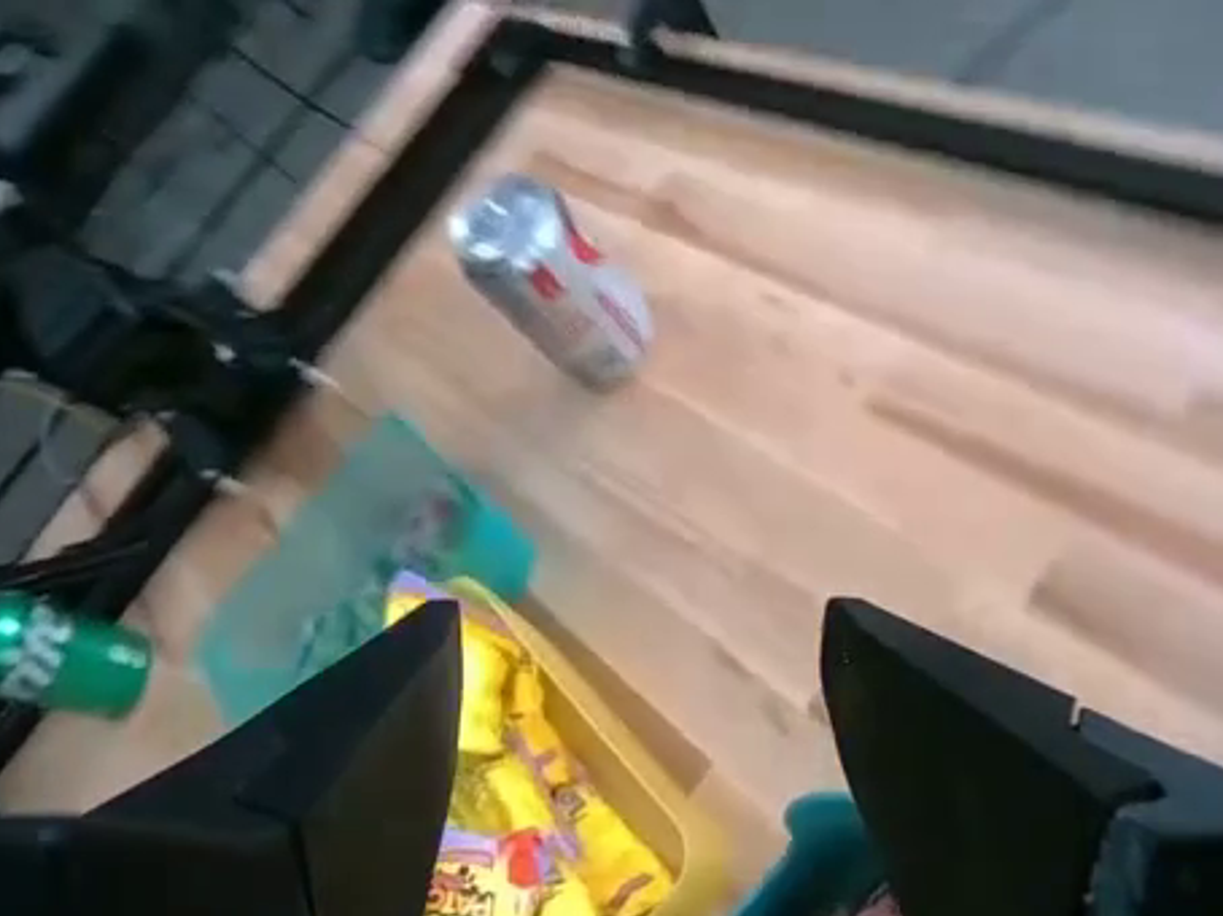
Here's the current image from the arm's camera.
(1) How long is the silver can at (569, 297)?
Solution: I'd put the silver can at (569, 297) at 131 mm.
